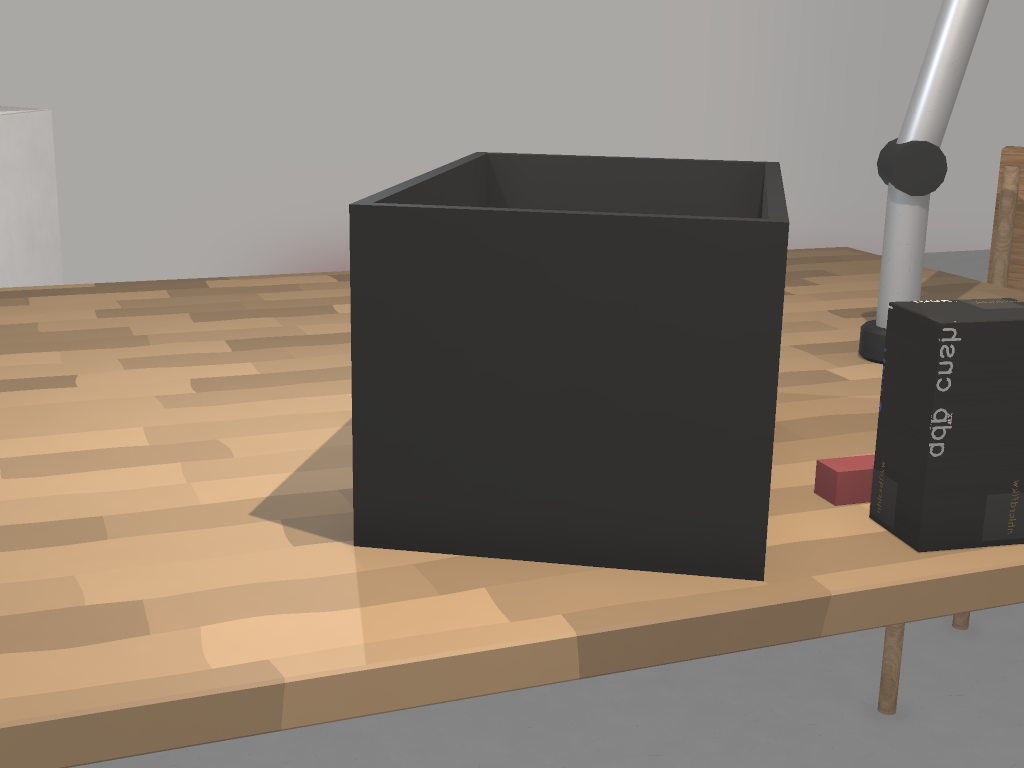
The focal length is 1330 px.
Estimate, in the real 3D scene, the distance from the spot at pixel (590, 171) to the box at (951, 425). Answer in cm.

41.7cm

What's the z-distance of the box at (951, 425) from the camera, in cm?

84.3cm

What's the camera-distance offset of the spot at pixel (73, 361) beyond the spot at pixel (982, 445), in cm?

45.8cm

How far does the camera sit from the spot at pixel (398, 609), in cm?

76.4cm

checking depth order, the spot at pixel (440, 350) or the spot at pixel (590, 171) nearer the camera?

The spot at pixel (440, 350)

